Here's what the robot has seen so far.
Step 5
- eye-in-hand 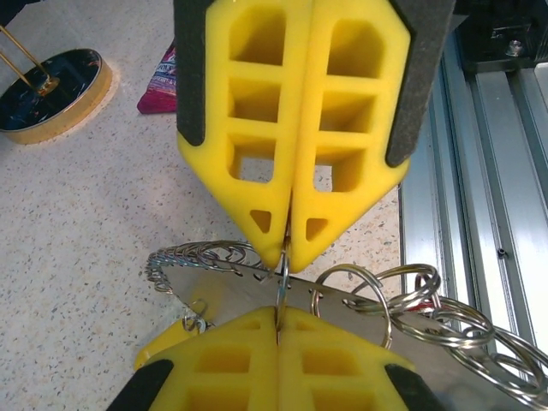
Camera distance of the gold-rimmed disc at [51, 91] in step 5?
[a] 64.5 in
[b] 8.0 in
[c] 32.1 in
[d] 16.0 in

[d]

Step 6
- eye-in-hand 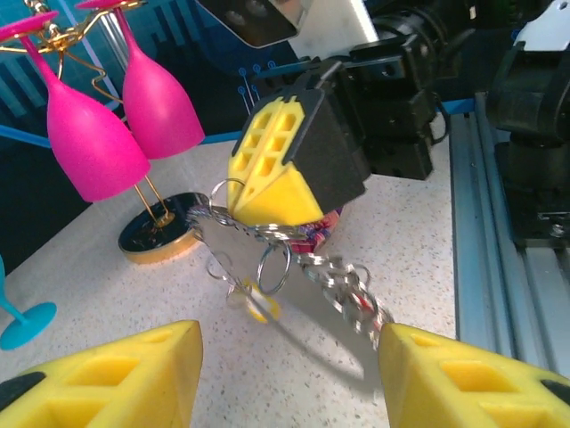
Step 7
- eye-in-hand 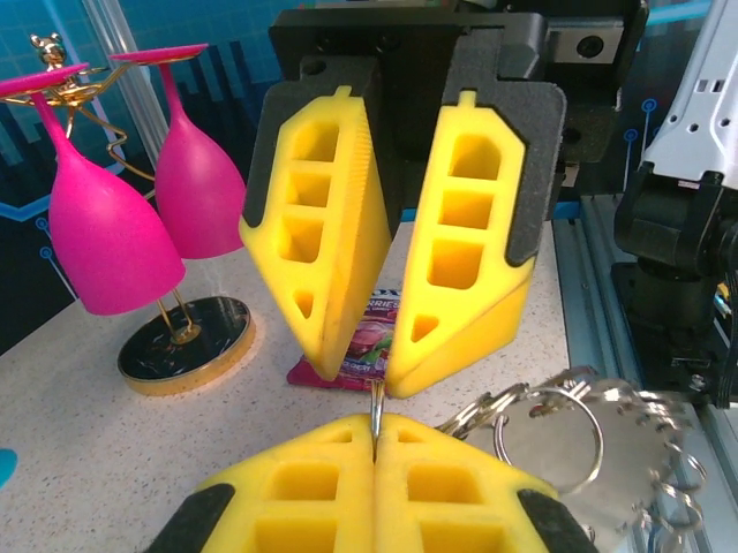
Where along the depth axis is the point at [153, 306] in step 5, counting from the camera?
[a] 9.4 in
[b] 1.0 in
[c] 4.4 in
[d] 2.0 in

[a]

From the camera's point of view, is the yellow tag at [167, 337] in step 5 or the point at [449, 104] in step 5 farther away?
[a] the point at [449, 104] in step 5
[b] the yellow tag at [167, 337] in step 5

[a]

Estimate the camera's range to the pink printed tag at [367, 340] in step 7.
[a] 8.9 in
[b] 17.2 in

[b]

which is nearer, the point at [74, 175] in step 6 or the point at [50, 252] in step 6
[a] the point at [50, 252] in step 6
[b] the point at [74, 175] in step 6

[b]

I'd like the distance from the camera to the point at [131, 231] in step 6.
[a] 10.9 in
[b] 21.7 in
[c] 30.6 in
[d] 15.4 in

[b]

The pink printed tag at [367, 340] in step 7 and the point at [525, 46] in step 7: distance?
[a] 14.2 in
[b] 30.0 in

[a]

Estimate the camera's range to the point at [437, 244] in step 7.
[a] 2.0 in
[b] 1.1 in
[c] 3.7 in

[c]

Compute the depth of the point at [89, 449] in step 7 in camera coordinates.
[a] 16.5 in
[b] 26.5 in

[a]

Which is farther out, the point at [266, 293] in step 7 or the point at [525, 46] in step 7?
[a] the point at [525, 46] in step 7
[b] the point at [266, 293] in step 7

[b]

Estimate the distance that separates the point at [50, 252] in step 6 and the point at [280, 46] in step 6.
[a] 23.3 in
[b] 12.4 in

[a]

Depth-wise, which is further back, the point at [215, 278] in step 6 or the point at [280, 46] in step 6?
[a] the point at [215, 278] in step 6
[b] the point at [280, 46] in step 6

[b]

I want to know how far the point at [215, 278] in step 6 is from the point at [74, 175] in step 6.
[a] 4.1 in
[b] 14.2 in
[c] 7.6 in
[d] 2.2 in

[c]

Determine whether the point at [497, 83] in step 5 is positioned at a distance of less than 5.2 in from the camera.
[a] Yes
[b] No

[b]

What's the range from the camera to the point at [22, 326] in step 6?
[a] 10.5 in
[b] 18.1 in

[b]

